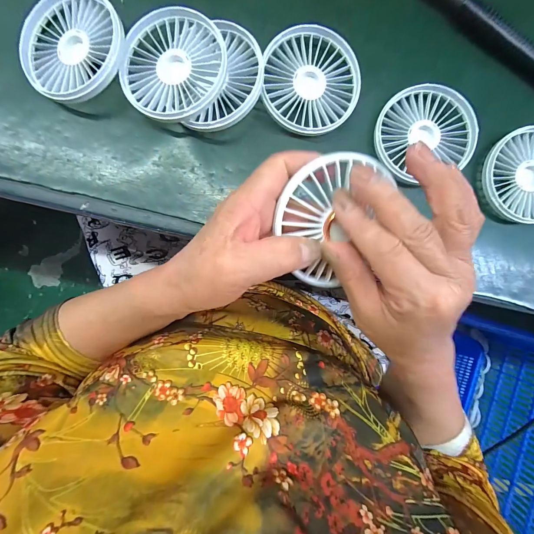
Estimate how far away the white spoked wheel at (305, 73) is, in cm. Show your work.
Opposite edges: (310, 24), (310, 136)
Actual size ≈ 10.0 cm
Apparent size = 136 - 24 = 112 px
Focal length ≈ 280 px
Distance = focal length * actual size / apparent size = 280 * 10.0 / 112 = 25.0 cm
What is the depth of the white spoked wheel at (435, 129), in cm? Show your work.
Opposite edges: (373, 132), (479, 132)
Actual size ≈ 9.6 cm
Apparent size = 479 - 373 = 106 px
Distance = focal length * actual size / apparent size = 280 * 9.6 / 106 = 25.4 cm
